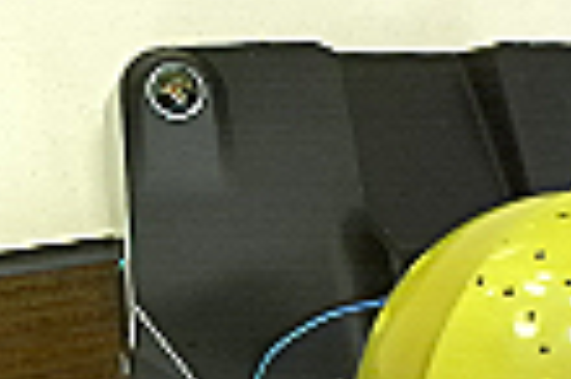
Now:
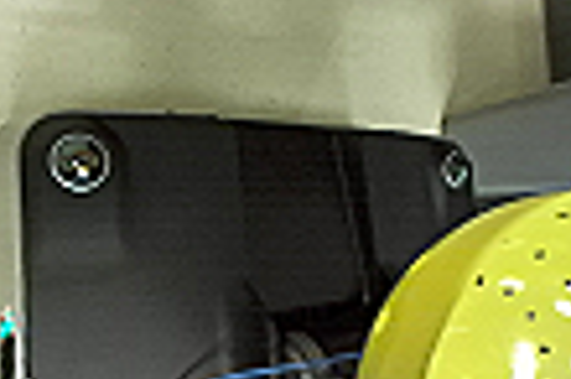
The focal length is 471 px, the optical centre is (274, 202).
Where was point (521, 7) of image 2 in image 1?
out of view
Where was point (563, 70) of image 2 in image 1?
out of view
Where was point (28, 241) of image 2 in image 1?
[133, 171]
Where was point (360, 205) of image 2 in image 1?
[500, 127]
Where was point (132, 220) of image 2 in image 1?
[232, 147]
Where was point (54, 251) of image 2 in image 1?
[158, 180]
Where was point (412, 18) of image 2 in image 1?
out of view
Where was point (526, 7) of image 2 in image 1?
out of view
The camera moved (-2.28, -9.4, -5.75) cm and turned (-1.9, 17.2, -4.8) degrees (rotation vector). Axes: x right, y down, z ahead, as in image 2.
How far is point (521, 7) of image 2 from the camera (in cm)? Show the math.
In image 1: out of view, so can't triangulate
Estimated depth: about 138.9 cm
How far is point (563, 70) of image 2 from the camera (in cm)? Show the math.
In image 1: out of view, so can't triangulate
Estimated depth: about 144.5 cm
